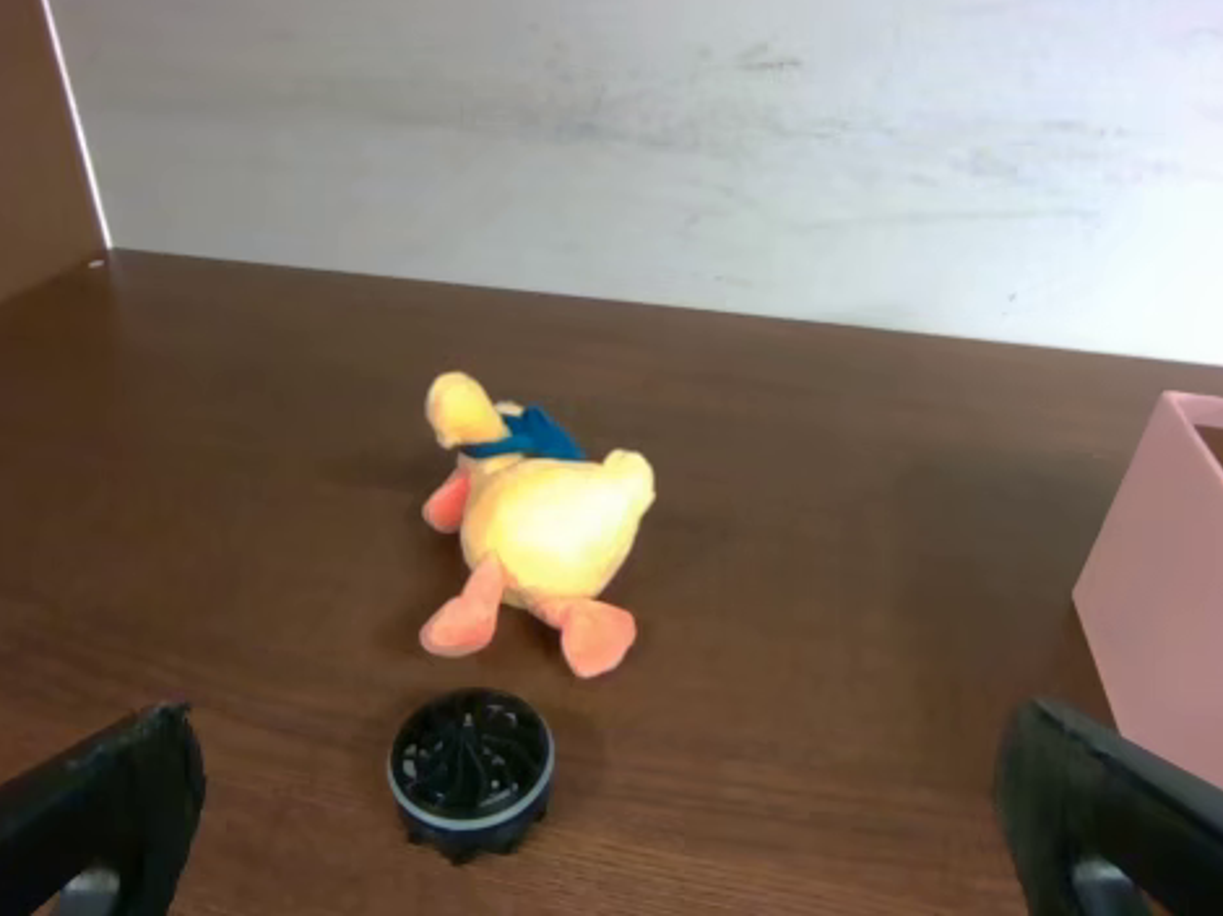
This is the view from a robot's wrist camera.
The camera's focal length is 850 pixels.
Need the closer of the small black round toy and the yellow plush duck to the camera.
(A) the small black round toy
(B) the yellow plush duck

A

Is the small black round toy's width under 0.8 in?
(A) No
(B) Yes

A

